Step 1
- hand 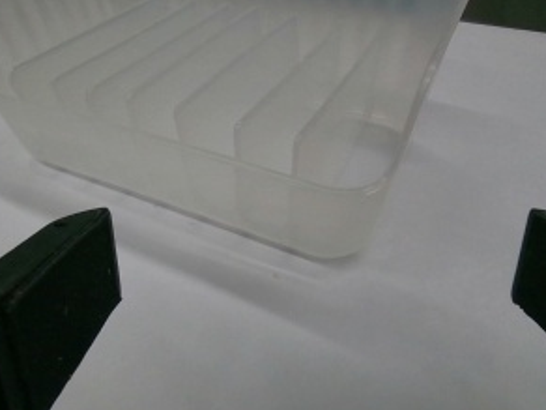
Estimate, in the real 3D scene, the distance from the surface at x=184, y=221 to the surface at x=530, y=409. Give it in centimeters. 16.6
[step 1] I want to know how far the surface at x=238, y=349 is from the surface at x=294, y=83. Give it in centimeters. 12.4
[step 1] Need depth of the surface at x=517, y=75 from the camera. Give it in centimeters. 31.7
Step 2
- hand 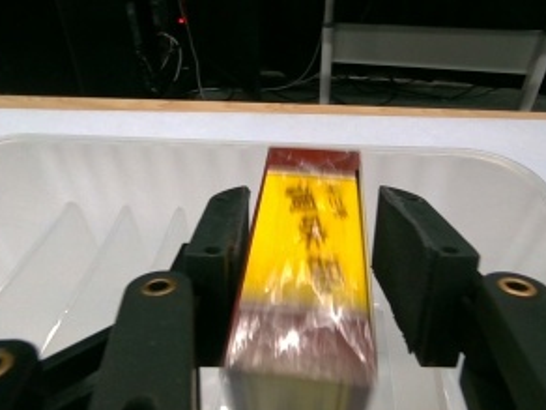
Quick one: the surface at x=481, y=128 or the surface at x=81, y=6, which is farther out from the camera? surface at x=81, y=6
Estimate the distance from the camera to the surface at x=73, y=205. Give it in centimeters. 19.4
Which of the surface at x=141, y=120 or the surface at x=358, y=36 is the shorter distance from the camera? surface at x=141, y=120
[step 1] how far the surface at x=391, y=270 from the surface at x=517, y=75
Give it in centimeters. 23.1
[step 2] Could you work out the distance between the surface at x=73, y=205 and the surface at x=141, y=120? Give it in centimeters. 20.5
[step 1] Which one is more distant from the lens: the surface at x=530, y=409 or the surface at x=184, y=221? surface at x=184, y=221
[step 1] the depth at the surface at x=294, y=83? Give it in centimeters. 19.6
